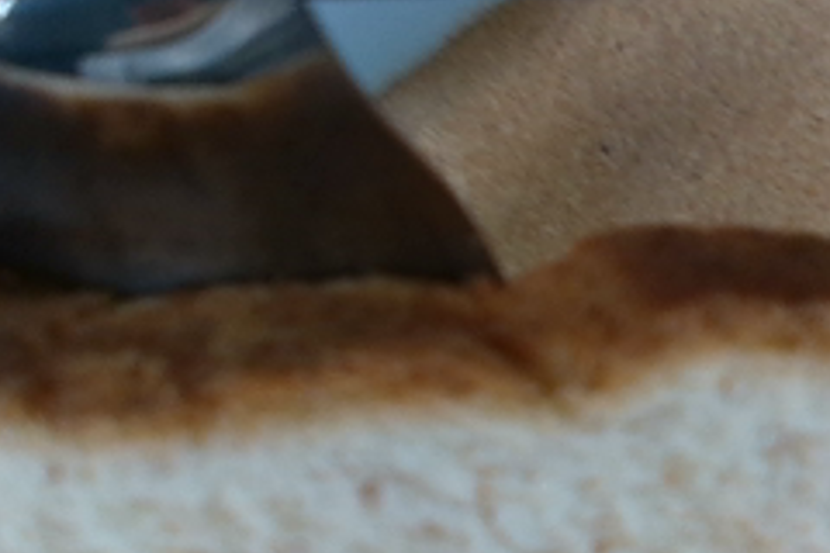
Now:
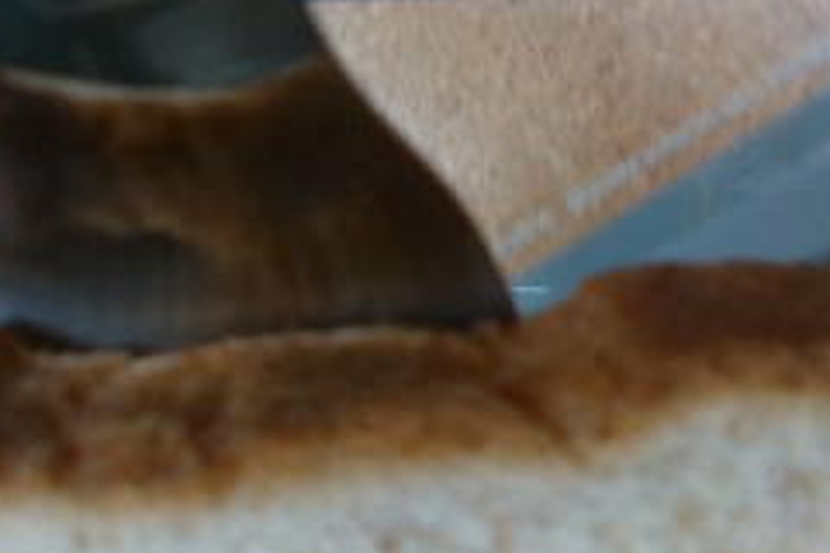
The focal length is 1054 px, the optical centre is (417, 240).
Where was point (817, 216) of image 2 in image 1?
out of view
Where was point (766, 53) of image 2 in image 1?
out of view
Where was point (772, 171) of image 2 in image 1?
out of view
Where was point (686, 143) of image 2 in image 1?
out of view
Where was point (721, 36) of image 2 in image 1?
out of view
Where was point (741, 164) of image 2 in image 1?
out of view
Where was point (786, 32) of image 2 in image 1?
out of view
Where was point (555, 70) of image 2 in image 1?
out of view
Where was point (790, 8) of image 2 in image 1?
out of view
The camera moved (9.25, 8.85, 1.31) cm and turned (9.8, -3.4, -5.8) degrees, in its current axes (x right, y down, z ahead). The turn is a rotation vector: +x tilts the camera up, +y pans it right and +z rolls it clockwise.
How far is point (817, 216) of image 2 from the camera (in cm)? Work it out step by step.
Same point in image 1: out of view, so can't triangulate
Depth by eye ≈ 15.9 cm
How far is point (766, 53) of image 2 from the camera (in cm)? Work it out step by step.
Same point in image 1: out of view, so can't triangulate
Depth by eye ≈ 22.5 cm
